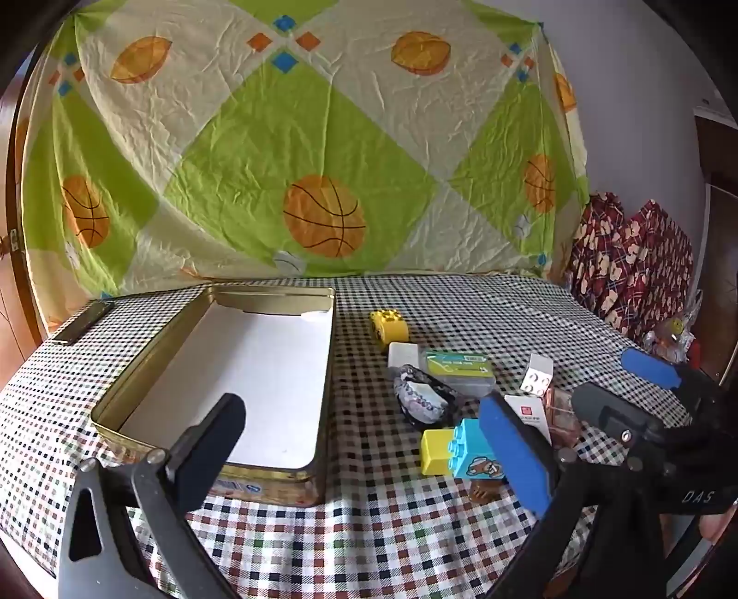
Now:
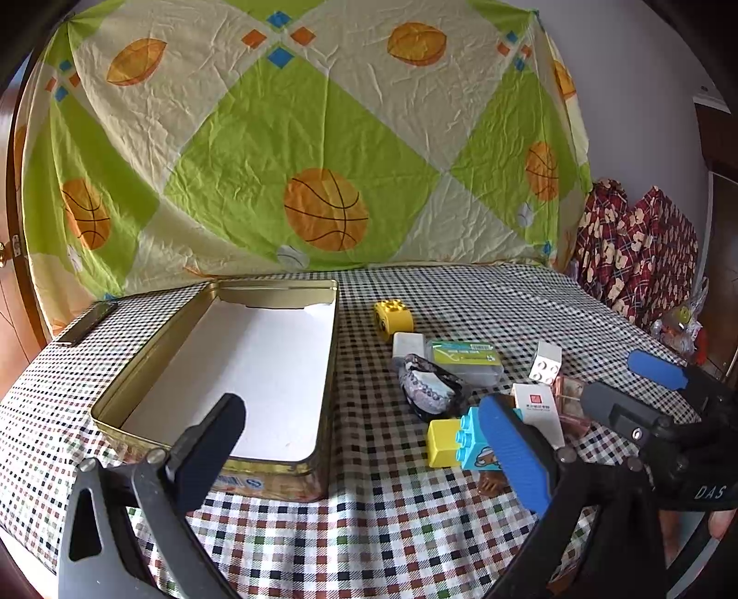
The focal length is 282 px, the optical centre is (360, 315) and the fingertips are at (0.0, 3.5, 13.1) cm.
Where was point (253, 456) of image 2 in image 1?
[252, 462]
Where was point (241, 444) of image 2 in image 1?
[240, 447]
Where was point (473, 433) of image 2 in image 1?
[465, 443]
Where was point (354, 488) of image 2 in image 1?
[350, 494]
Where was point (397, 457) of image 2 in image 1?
[391, 465]
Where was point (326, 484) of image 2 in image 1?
[323, 489]
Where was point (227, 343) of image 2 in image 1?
[225, 348]
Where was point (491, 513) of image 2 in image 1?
[481, 519]
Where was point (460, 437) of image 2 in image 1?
[452, 447]
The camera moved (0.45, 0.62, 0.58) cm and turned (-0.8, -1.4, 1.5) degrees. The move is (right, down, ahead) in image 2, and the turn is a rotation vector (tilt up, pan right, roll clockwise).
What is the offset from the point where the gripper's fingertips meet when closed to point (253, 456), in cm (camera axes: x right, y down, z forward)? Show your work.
In image 1: (252, 462)
Lens distortion: too large to triangulate
Depth ≈ 18.2 cm
Right of the camera ≈ -8.0 cm
Down from the camera ≈ 10.6 cm
From the fingertips = (right, down, depth) - fingertips = (-8.0, 10.6, 18.2) - (0.0, 3.5, 13.1) = (-8.0, 7.1, 5.1) cm
Is that point where the fingertips would close? no
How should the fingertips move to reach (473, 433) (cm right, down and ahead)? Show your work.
In image 1: (465, 443)
Lens distortion: too large to triangulate
Depth ≈ 15.4 cm
Right of the camera ≈ 7.0 cm
Down from the camera ≈ 7.3 cm
From the fingertips = (right, down, depth) - fingertips = (7.0, 7.3, 15.4) - (0.0, 3.5, 13.1) = (7.0, 3.8, 2.3) cm
Is that point where the fingertips would close? no
